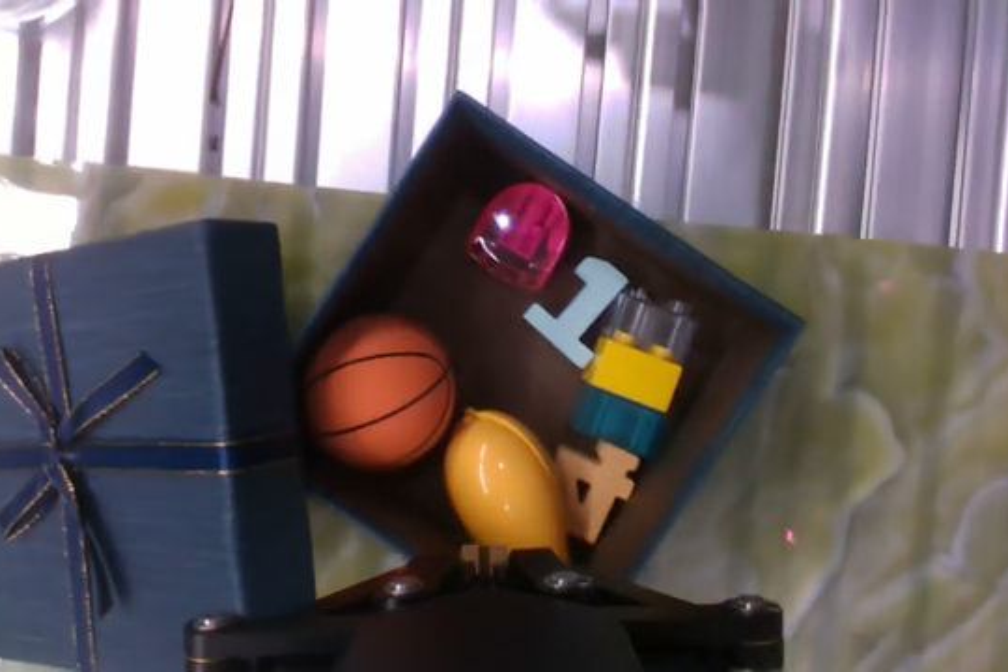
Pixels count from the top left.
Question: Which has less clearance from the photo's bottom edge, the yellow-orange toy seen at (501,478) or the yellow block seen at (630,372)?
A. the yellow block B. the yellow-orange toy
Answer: B.

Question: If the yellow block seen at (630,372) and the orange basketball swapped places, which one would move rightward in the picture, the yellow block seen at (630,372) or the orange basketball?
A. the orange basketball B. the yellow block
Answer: A.

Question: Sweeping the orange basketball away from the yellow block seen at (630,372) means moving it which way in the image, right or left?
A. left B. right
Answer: A.

